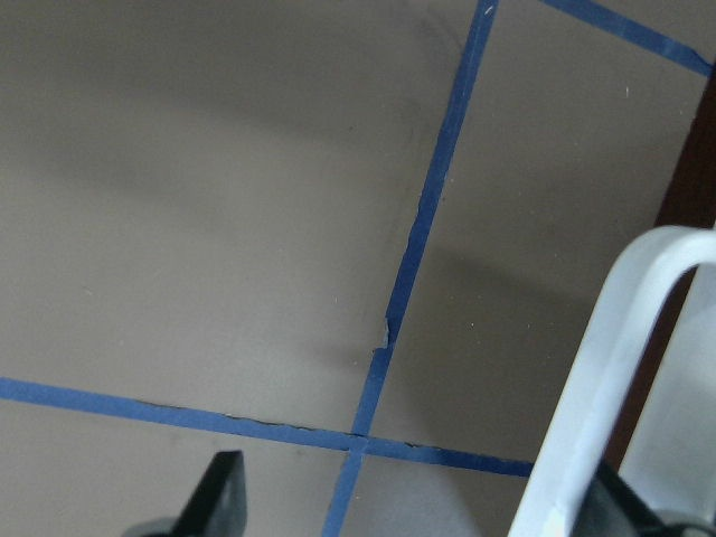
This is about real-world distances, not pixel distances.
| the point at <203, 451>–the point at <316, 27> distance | 21.1 cm |
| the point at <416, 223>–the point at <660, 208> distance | 14.5 cm |
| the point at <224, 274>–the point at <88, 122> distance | 8.6 cm |
